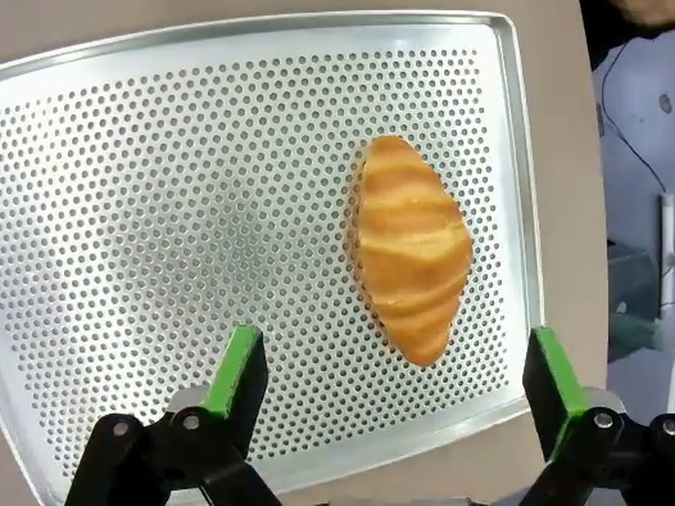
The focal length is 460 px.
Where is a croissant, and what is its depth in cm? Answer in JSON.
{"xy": [412, 248], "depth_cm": 25.3}
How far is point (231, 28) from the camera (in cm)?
25.2
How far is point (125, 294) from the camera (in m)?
0.245
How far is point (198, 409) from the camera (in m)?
0.092
